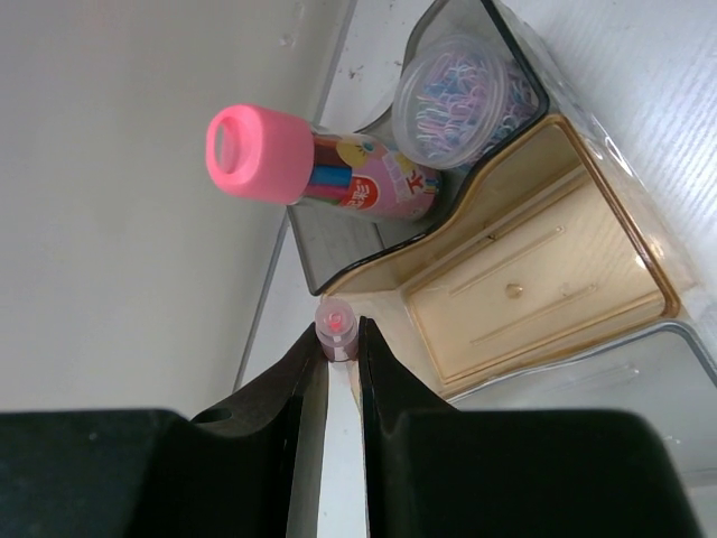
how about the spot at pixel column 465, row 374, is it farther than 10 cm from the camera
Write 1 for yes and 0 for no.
1
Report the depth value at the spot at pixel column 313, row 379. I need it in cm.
9.6 cm
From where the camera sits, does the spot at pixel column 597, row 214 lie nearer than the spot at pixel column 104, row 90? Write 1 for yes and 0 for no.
1
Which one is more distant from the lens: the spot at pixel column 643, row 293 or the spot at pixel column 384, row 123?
The spot at pixel column 384, row 123
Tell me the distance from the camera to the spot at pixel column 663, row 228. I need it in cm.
18.8 cm
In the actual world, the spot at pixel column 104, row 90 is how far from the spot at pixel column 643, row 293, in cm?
32.3 cm
